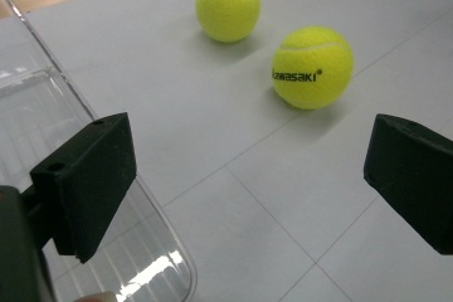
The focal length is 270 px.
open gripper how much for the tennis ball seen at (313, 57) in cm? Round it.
~6 cm.
